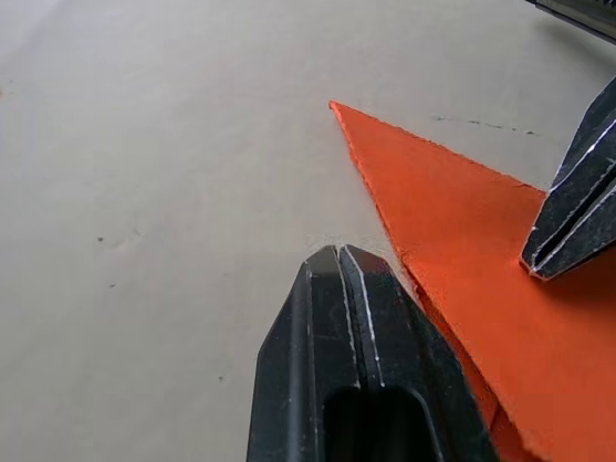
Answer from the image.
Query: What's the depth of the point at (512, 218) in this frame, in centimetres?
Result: 11.0 centimetres
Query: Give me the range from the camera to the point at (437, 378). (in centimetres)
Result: 6.1 centimetres
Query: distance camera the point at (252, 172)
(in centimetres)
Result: 12.5 centimetres
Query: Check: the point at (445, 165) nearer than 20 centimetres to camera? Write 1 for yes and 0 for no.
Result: 1
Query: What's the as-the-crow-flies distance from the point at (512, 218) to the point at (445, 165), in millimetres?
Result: 24 millimetres
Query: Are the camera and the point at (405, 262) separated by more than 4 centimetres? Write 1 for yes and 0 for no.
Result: 1
